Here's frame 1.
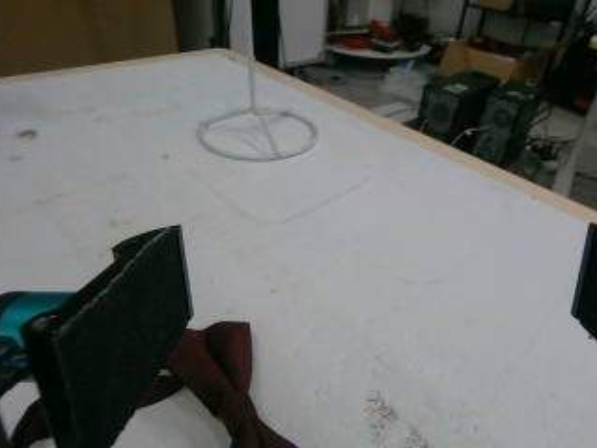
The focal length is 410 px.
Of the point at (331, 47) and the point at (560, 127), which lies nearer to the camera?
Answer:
The point at (560, 127) is nearer.
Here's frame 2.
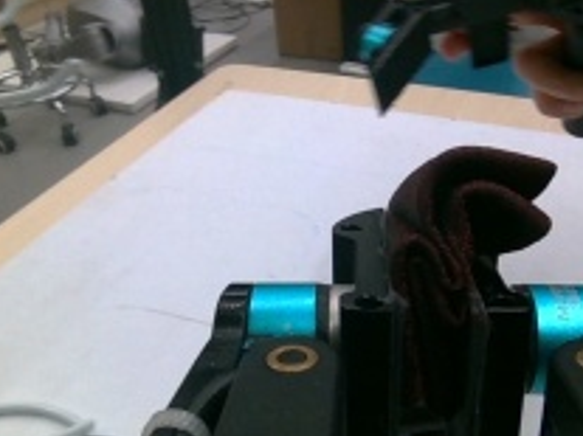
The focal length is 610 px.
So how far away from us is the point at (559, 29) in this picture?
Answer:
0.27 m.
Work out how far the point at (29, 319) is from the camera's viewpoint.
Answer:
About 0.41 m.
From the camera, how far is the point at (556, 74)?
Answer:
Roughly 0.27 m.
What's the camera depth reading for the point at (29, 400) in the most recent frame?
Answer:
0.35 m.
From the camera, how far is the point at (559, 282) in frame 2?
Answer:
0.39 m.
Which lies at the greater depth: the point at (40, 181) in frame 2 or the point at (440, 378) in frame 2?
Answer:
The point at (40, 181) in frame 2 is further away.
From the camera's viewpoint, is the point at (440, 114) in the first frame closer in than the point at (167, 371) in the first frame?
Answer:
Nope.
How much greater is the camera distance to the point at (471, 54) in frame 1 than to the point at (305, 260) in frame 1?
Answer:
Just about 2.08 m.
